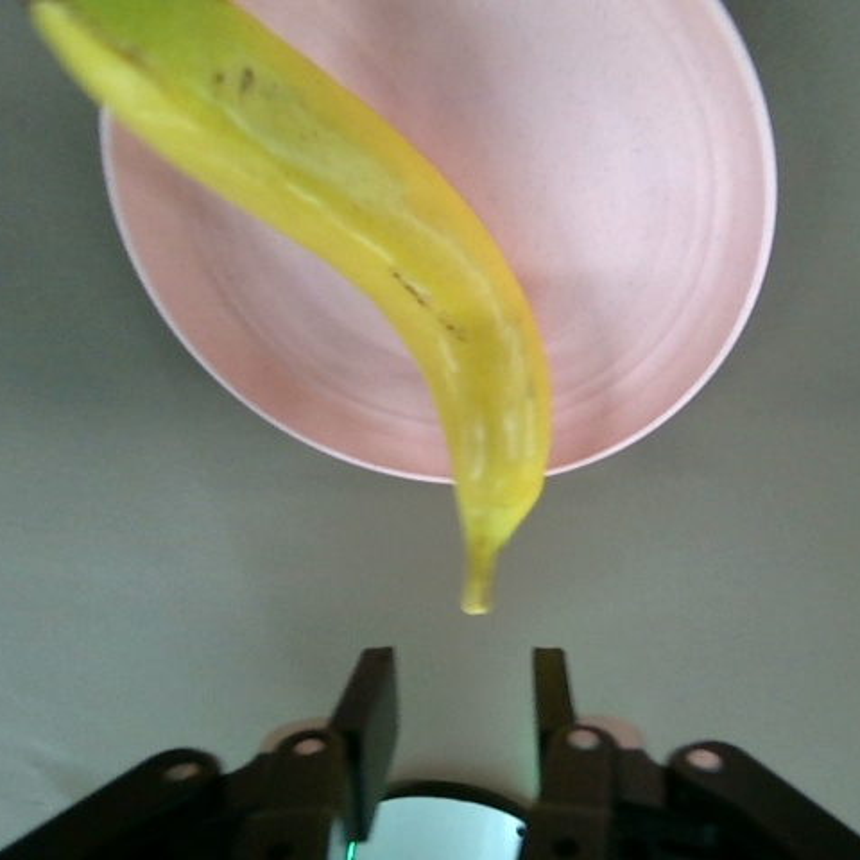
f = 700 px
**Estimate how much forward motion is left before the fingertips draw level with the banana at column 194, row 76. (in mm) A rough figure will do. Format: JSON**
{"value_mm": 7}

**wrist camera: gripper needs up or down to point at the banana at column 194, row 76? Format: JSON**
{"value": "up"}

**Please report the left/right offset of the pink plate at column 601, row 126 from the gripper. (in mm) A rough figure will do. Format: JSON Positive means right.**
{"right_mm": 38}

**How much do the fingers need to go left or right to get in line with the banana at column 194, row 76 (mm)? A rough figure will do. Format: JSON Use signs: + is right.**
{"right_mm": -60}

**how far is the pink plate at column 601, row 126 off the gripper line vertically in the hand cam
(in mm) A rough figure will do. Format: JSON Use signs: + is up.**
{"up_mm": 144}

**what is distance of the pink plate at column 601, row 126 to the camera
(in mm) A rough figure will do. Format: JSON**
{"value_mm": 201}

